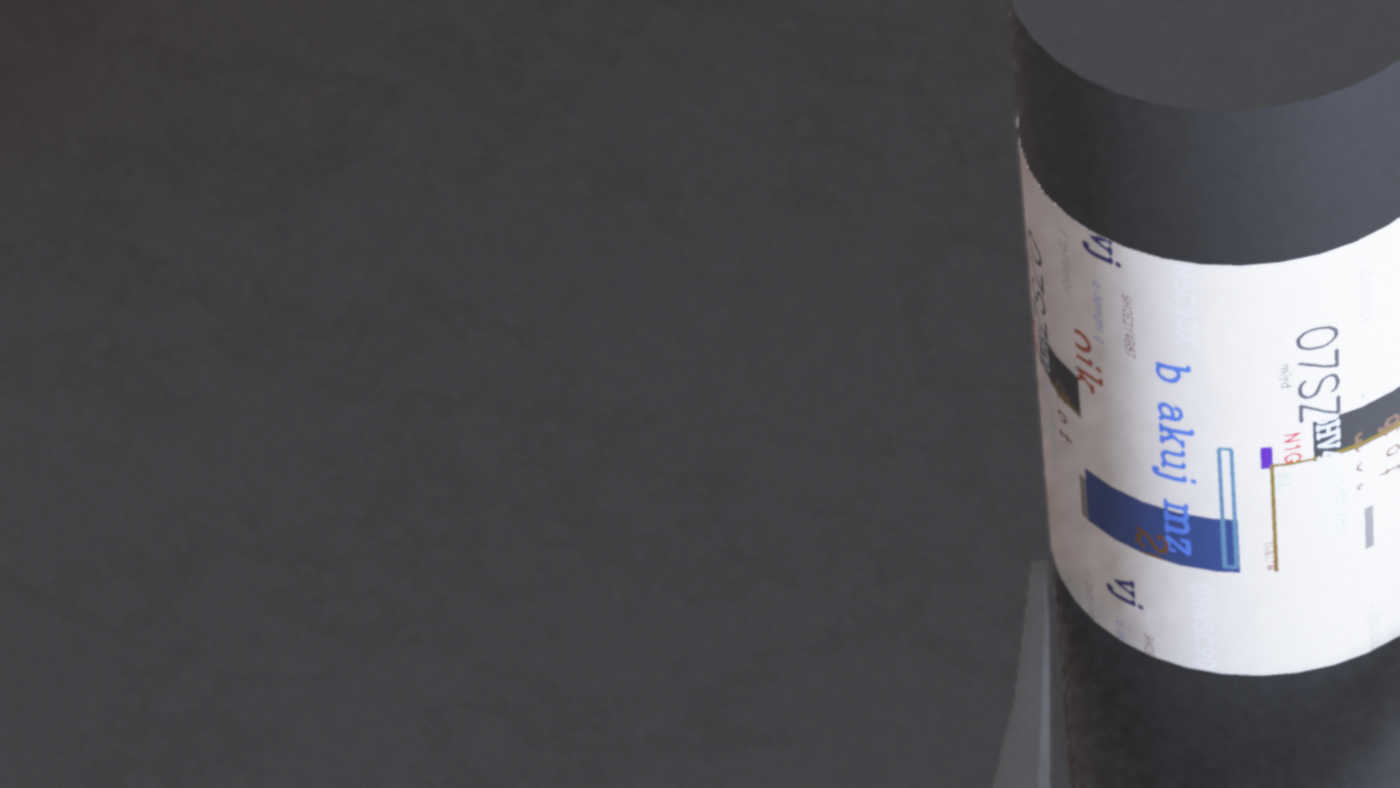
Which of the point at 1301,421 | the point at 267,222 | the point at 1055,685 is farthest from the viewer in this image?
the point at 267,222

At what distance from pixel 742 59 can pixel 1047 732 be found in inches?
69.20

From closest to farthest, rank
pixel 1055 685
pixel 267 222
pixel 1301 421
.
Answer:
pixel 1301 421 → pixel 1055 685 → pixel 267 222

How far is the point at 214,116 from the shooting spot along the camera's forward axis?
288.8cm

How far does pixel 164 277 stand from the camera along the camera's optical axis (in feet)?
9.134

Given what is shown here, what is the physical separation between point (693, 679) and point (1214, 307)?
1447mm

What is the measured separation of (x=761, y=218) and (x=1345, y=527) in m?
1.670

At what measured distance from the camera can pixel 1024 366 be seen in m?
2.823

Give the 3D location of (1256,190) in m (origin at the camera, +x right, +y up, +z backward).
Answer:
(0.105, 0.038, -1.155)

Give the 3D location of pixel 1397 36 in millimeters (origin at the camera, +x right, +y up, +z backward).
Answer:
(131, 67, -1151)

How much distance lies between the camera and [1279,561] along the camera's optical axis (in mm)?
1225

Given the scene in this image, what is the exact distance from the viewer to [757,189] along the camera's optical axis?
2.904 m

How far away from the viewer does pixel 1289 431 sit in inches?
47.23

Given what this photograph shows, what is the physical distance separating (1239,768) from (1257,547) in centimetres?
6.7

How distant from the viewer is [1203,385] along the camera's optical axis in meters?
1.192

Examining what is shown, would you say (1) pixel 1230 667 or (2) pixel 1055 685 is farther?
(2) pixel 1055 685

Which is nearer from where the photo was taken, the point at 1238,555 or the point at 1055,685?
the point at 1238,555

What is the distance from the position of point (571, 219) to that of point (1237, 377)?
1684mm

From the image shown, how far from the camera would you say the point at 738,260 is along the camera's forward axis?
285.7 centimetres

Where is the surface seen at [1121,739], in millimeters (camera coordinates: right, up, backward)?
(89, -73, -1283)

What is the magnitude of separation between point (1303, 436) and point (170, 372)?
156.9cm

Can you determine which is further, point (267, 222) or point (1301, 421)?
point (267, 222)

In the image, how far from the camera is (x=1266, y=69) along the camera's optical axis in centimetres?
114.8
